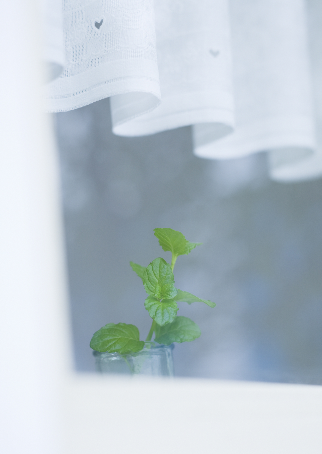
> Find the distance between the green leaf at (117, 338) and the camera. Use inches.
That's 15.3 inches.
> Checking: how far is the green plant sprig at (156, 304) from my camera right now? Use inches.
Looks like 15.1 inches.
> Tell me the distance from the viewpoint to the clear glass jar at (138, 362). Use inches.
15.3 inches, roughly.
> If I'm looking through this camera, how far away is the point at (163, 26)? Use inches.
That's 17.8 inches.
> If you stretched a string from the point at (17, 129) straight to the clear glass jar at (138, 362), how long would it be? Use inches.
It's about 7.7 inches.
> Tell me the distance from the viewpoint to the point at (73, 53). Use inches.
That's 16.2 inches.
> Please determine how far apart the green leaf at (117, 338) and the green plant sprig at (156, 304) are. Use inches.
It comes to 1.6 inches.
